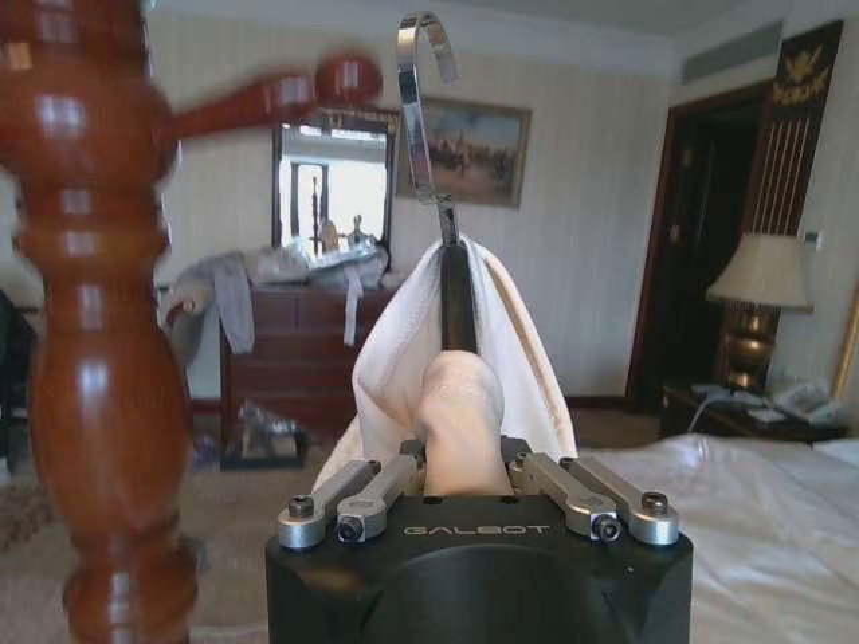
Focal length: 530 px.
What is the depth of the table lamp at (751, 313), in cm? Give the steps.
Real size ≈ 59.1 cm
Edge pixels: (726, 354), (797, 239)
Size in the image = sqrt((797 - 726)^2 + (354 - 239)^2) = 135 px
Distance = focal length * real size / size in the image = 530 * 59.1 / 135 = 232.0 cm
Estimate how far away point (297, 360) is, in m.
2.898
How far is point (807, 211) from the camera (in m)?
2.455
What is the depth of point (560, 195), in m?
3.496
